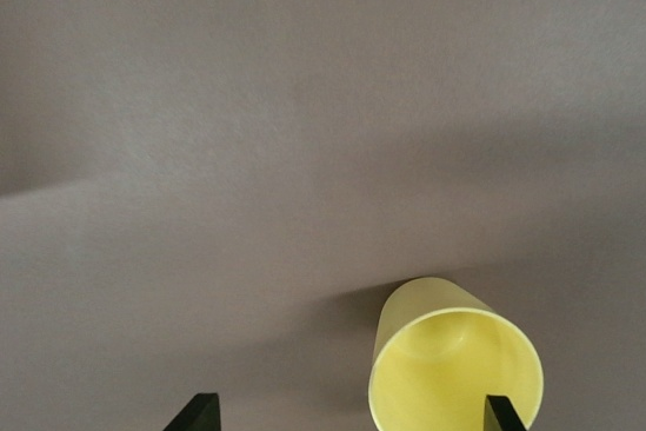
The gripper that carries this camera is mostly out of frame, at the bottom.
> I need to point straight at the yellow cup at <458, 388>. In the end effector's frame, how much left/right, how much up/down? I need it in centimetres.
5.3 cm to the right and 2.1 cm down
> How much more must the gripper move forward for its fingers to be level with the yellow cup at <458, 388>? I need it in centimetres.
approx. 8.4 cm
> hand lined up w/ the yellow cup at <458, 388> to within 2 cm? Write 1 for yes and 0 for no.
0
